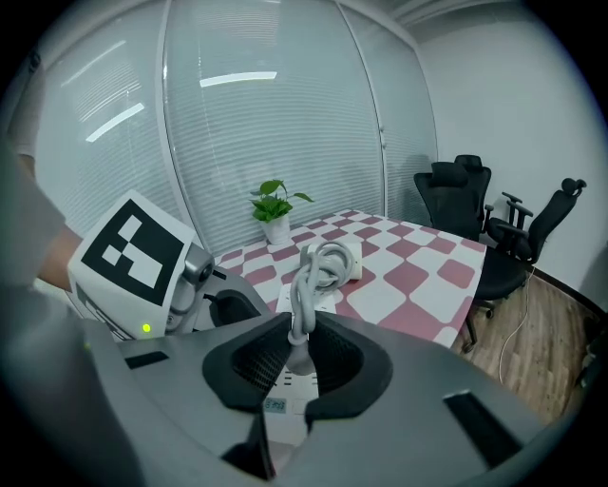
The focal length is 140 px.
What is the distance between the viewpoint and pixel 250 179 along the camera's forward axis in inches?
21.25

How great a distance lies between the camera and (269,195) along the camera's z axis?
506mm

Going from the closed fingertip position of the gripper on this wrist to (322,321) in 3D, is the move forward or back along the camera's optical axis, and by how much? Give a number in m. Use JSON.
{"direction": "back", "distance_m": 0.023}

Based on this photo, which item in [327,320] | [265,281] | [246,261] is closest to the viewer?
[327,320]

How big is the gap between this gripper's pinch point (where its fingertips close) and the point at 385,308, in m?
0.170

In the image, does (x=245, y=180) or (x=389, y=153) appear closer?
(x=245, y=180)

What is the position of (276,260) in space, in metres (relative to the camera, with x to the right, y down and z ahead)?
(-0.084, 0.056, 0.406)

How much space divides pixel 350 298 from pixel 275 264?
8.81 inches

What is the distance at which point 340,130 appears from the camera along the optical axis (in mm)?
620

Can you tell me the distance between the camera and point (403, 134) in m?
0.808

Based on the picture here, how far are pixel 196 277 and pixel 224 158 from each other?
1.855ft

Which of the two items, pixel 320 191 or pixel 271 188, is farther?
pixel 320 191

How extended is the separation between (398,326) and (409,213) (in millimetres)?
1293

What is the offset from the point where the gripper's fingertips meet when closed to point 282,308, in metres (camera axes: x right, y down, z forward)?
(-0.029, 0.052, 0.101)

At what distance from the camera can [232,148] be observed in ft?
1.540

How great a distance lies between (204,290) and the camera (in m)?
0.111

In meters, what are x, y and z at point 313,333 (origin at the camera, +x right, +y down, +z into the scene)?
(0.005, 0.065, 0.090)

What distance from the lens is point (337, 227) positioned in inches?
20.99

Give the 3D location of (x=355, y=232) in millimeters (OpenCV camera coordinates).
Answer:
(167, -27, 465)

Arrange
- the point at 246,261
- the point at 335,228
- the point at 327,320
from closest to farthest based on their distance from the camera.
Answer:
1. the point at 327,320
2. the point at 246,261
3. the point at 335,228

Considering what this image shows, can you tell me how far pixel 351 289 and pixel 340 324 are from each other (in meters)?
0.188

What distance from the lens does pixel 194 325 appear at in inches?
3.52

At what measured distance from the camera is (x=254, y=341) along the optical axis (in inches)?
2.44

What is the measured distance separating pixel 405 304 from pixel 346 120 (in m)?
0.850

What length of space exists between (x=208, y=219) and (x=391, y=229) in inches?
27.13

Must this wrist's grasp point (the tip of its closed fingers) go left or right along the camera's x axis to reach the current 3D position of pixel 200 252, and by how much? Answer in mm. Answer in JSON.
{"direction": "left", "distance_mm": 77}

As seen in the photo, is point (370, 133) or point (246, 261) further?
point (370, 133)
